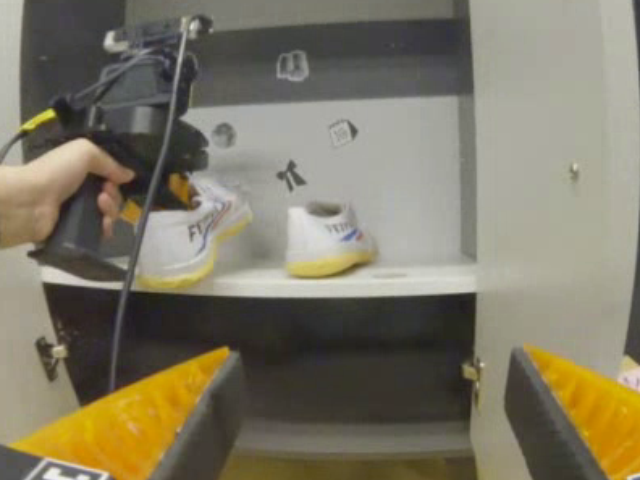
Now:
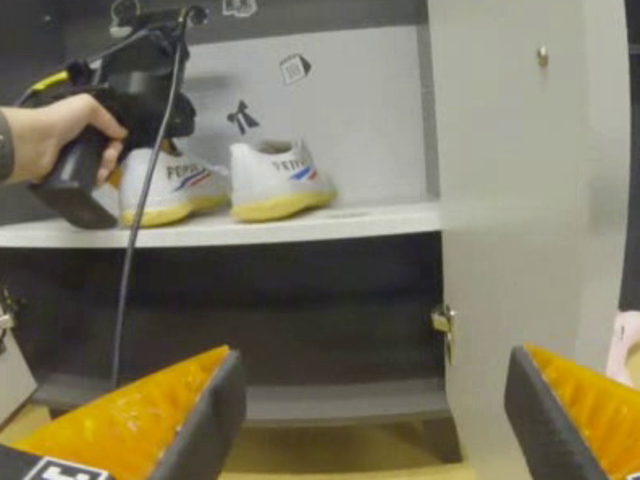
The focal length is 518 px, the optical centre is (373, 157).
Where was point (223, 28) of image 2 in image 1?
[276, 90]
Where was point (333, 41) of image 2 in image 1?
[380, 108]
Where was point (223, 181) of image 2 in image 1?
[275, 237]
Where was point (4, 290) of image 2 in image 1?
[58, 322]
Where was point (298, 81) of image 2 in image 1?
[345, 145]
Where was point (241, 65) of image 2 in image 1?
[291, 127]
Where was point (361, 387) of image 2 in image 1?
[390, 428]
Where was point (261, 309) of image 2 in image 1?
[300, 355]
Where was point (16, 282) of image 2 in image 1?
[70, 317]
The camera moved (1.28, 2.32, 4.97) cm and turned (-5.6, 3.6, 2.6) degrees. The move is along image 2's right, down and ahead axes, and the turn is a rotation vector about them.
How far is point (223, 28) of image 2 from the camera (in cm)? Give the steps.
Same point in image 1: (276, 90)
Lens distortion: too large to triangulate
Depth ≈ 66.2 cm
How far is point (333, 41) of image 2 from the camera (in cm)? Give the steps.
Same point in image 1: (380, 108)
Lens distortion: too large to triangulate
Depth ≈ 66.8 cm
